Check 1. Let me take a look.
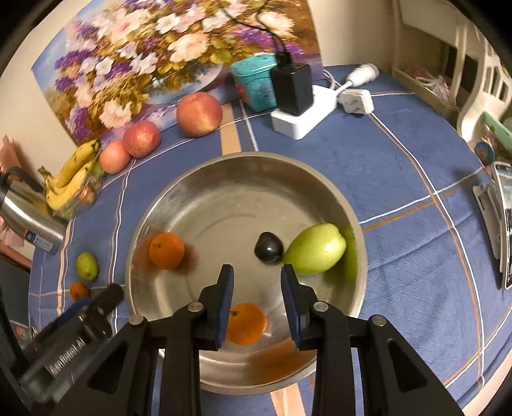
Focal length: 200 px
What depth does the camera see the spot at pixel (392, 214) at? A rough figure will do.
17 centimetres
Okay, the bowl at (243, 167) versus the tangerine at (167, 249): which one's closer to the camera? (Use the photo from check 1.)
the tangerine
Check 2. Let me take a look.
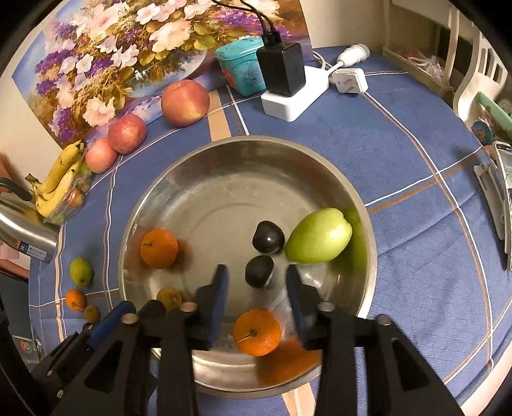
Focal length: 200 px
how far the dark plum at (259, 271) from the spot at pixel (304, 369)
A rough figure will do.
8 centimetres
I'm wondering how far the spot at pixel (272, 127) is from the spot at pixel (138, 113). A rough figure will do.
28 centimetres
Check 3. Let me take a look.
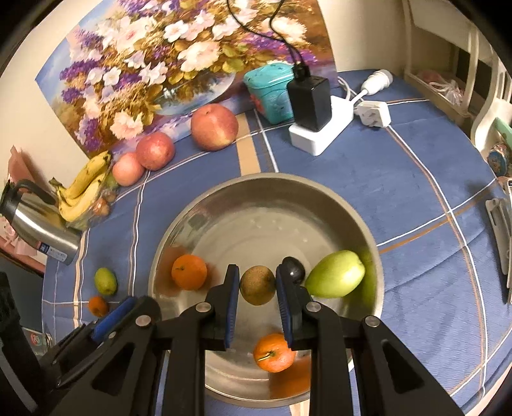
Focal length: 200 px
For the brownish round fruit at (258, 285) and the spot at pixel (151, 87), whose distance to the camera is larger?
the spot at pixel (151, 87)
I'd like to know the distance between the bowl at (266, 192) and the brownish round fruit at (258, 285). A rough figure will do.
12 centimetres
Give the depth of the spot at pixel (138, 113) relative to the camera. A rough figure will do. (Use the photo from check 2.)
29 centimetres
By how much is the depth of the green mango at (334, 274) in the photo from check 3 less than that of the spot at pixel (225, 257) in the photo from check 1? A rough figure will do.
5 centimetres
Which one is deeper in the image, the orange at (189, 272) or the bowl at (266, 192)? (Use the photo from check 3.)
the bowl
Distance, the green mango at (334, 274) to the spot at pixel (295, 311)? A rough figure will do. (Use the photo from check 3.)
8 centimetres
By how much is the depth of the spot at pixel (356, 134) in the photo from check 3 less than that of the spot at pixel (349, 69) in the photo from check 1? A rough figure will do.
8 centimetres
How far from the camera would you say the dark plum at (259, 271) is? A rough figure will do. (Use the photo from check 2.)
15 centimetres
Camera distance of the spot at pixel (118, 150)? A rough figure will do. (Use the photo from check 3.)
35 centimetres
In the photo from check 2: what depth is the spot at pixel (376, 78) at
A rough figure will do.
23 centimetres
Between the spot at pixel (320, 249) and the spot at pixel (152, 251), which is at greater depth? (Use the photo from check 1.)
the spot at pixel (152, 251)
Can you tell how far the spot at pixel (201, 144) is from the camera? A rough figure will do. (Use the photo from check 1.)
28 centimetres
